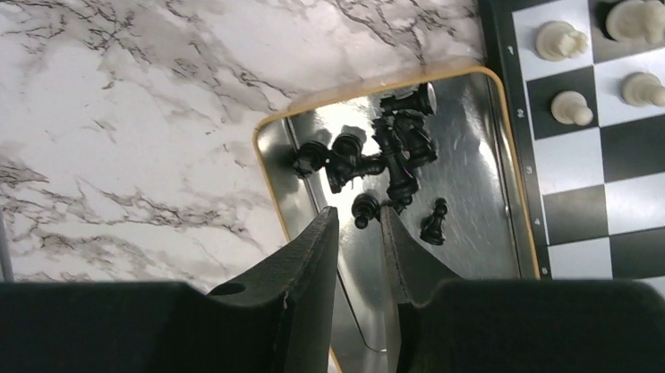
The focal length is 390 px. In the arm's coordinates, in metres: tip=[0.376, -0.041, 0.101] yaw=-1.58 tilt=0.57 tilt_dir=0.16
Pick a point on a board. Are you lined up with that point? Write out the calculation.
Board: pixel (638, 178)
Going straight down, the gripper lands at: (377, 158)
Offset right in the image ~ 0.138 m
Offset up in the image ~ -0.004 m
Image right, in the arm's axes = (cos(yaw), sin(yaw)) = (cos(-1.58), sin(-1.58)) = (-0.009, -1.000)
Image up, in the arm's axes = (-sin(yaw), cos(yaw)) = (1.000, -0.009)
Move = offset right * image right + offset up * image up = 0.138 * (-0.009, -1.000) + (-0.004) * (1.000, -0.009) = (-0.005, -0.138) m
Goal = tip + move = (0.376, -0.041) + (-0.005, -0.138) = (0.371, -0.179) m
Distance to move = sqrt((-0.005)**2 + (-0.138)**2) = 0.138 m
Lined up (within 0.02 m)? 0.138 >= 0.02, so no
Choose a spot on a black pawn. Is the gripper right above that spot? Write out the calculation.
Black pawn: pixel (430, 234)
Going straight down, the gripper lands at: (377, 158)
Offset right in the image ~ 0.032 m
Offset up in the image ~ -0.046 m
Image right, in the arm's axes = (cos(yaw), sin(yaw)) = (cos(-1.58), sin(-1.58)) = (-0.009, -1.000)
Image up, in the arm's axes = (-sin(yaw), cos(yaw)) = (1.000, -0.009)
Move = offset right * image right + offset up * image up = 0.032 * (-0.009, -1.000) + (-0.046) * (1.000, -0.009) = (-0.046, -0.032) m
Goal = tip + move = (0.376, -0.041) + (-0.046, -0.032) = (0.330, -0.073) m
Distance to move = sqrt((-0.046)**2 + (-0.032)**2) = 0.056 m
Lined up (within 0.02 m)? 0.056 >= 0.02, so no
